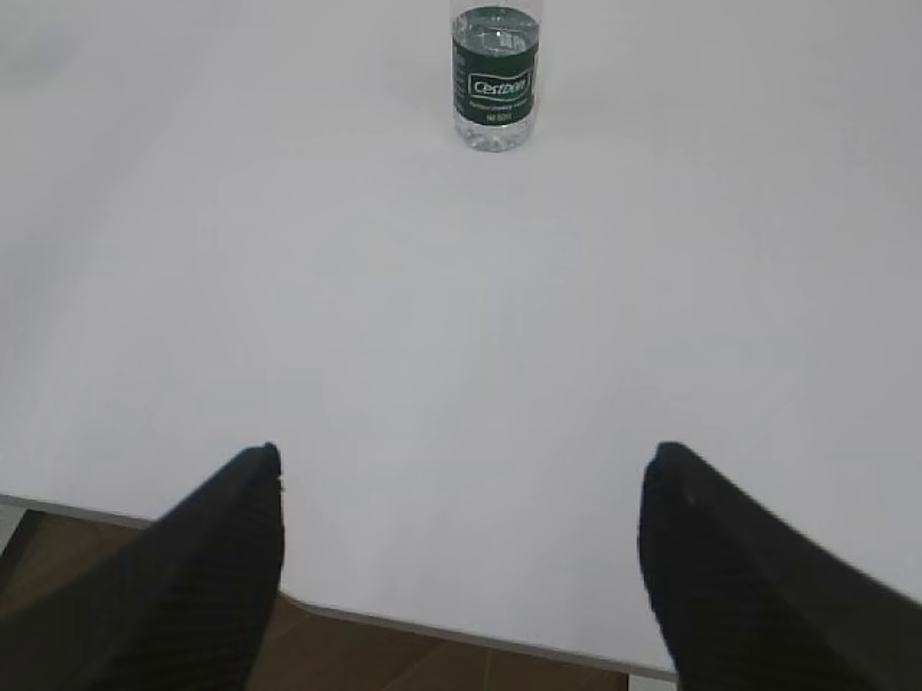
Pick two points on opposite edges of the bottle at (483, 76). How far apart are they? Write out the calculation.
Real size ≈ 5.4 cm
Edges: (454, 76), (535, 76)
Size in pixels = 535 − 454 = 81 px
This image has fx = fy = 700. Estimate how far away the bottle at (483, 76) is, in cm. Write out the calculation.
Distance from the camera = focal length × real size / size in pixels = 700 × 5.4 / 81 = 46.7 cm
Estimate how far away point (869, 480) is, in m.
0.36
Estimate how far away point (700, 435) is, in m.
0.37
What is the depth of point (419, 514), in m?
0.35
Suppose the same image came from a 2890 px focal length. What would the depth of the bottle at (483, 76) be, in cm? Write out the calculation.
Distance from the camera = focal length × real size / size in pixels = 2890 × 5.4 / 81 = 192.7 cm
